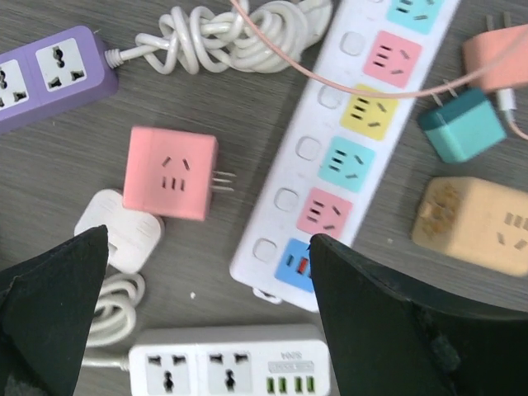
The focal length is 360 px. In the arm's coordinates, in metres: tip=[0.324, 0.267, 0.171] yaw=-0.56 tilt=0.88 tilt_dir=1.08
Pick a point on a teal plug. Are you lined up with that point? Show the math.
Teal plug: at (460, 125)
Spot straight below the gripper: (224, 218)
Offset right in the picture ≈ 0.178 m
Offset up in the picture ≈ 0.072 m
Picture right, in the arm's axes = (cos(yaw), sin(yaw)) = (cos(-0.56), sin(-0.56)) = (0.847, -0.531)
Picture up, in the arm's axes = (-sin(yaw), cos(yaw)) = (0.531, 0.847)
Move = offset right × picture right + offset up × picture up = 0.178 × (0.847, -0.531) + 0.072 × (0.531, 0.847) = (0.189, -0.034) m
Goal = tip + move = (0.324, 0.267) + (0.189, -0.034) = (0.513, 0.233) m
Length of the move = √(0.189² + (-0.034)²) = 0.192 m
Lined up (within 0.02 m)? 0.192 ≥ 0.02, so no
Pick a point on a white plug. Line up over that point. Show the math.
White plug: at (135, 227)
Spot straight below the gripper: (224, 218)
Offset right in the picture ≈ -0.071 m
Offset up in the picture ≈ -0.007 m
Picture right, in the arm's axes = (cos(yaw), sin(yaw)) = (cos(-0.56), sin(-0.56)) = (0.847, -0.531)
Picture up, in the arm's axes = (-sin(yaw), cos(yaw)) = (0.531, 0.847)
Move = offset right × picture right + offset up × picture up = -0.071 × (0.847, -0.531) + (-0.007) × (0.531, 0.847) = (-0.064, 0.032) m
Goal = tip + move = (0.324, 0.267) + (-0.064, 0.032) = (0.260, 0.299) m
Length of the move = √((-0.064)² + 0.032²) = 0.072 m
Lined up before the move (within 0.02 m)? 0.072 ≥ 0.02, so no
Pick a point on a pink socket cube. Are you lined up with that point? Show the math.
Pink socket cube: at (172, 160)
Spot straight below the gripper: (224, 218)
Offset right in the picture ≈ -0.033 m
Offset up in the picture ≈ 0.043 m
Picture right, in the arm's axes = (cos(yaw), sin(yaw)) = (cos(-0.56), sin(-0.56)) = (0.847, -0.531)
Picture up, in the arm's axes = (-sin(yaw), cos(yaw)) = (0.531, 0.847)
Move = offset right × picture right + offset up × picture up = -0.033 × (0.847, -0.531) + 0.043 × (0.531, 0.847) = (-0.005, 0.054) m
Goal = tip + move = (0.324, 0.267) + (-0.005, 0.054) = (0.319, 0.321) m
Length of the move = √((-0.005)² + 0.054²) = 0.054 m
Lined up (within 0.02 m)? 0.054 ≥ 0.02, so no
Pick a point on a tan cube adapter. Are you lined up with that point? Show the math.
Tan cube adapter: at (483, 220)
Spot straight below the gripper: (224, 218)
Offset right in the picture ≈ 0.177 m
Offset up in the picture ≈ 0.004 m
Picture right, in the arm's axes = (cos(yaw), sin(yaw)) = (cos(-0.56), sin(-0.56)) = (0.847, -0.531)
Picture up, in the arm's axes = (-sin(yaw), cos(yaw)) = (0.531, 0.847)
Move = offset right × picture right + offset up × picture up = 0.177 × (0.847, -0.531) + 0.004 × (0.531, 0.847) = (0.152, -0.091) m
Goal = tip + move = (0.324, 0.267) + (0.152, -0.091) = (0.476, 0.176) m
Length of the move = √(0.152² + (-0.091)²) = 0.177 m
Lined up (within 0.02 m)? 0.177 ≥ 0.02, so no
